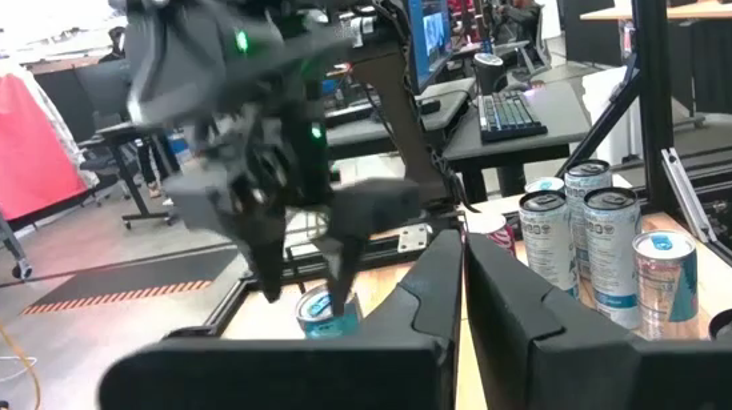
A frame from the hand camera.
<question>Is the dark lid at x=612, y=197 less than 800 millimetres away from the gripper tips or not? Write 1 for yes and 0 for no.</question>
<answer>1</answer>
<question>How far ahead of the fingertips, in the direction they point, is the white can at x=544, y=210 (mm)? Tell me briefly.</question>
<answer>336 millimetres.</answer>
<question>What side-to-side motion aligns the claw with the white can at x=544, y=210 (mm)? Tell me briefly.</question>
<answer>Something like 123 millimetres right.</answer>
